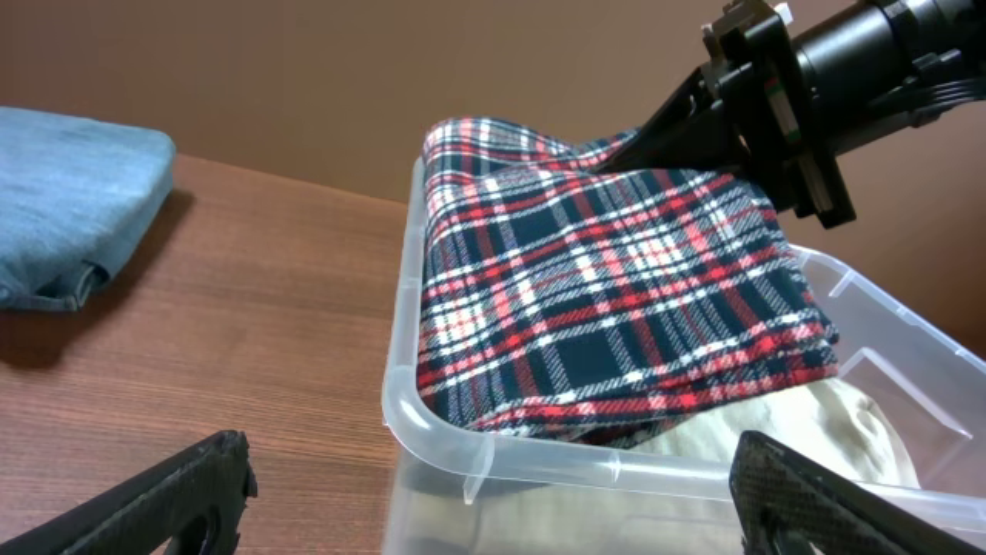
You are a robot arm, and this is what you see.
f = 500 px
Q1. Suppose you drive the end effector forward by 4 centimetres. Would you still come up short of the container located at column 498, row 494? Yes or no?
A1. yes

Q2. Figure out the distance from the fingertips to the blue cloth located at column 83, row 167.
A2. approx. 44.2 centimetres

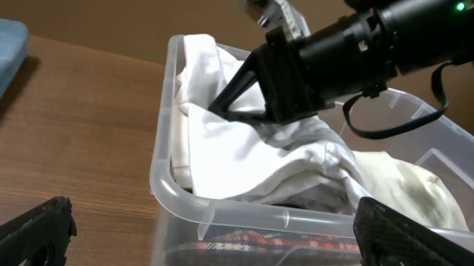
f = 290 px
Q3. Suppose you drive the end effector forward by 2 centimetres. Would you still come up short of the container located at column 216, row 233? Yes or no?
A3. yes

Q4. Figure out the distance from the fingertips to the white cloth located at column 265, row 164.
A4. approx. 11.2 centimetres

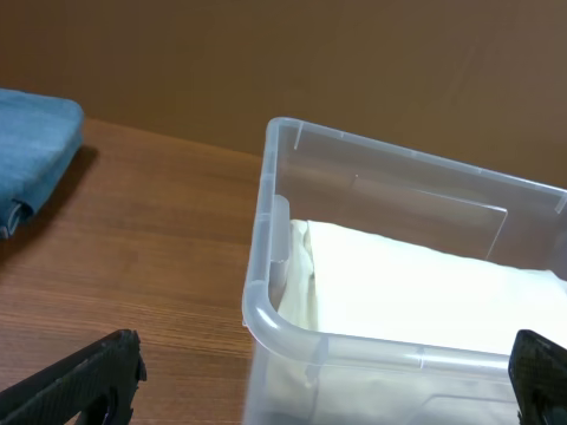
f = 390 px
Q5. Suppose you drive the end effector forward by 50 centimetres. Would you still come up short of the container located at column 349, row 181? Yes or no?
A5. no

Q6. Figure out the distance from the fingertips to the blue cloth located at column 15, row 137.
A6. approx. 42.5 centimetres

